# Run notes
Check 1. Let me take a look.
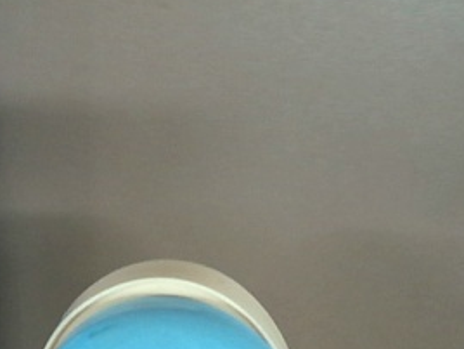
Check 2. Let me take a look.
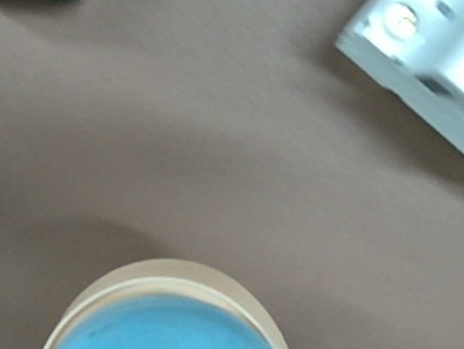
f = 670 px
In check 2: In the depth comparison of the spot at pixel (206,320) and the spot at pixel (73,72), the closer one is the spot at pixel (206,320).
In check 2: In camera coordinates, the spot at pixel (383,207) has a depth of 0.22 metres.
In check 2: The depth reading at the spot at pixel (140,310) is 0.13 metres.
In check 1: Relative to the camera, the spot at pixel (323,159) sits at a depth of 0.27 metres.
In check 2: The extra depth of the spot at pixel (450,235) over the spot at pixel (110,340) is 0.09 metres.
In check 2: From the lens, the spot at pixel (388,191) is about 0.22 metres away.
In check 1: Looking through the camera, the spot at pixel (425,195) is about 0.28 metres away.
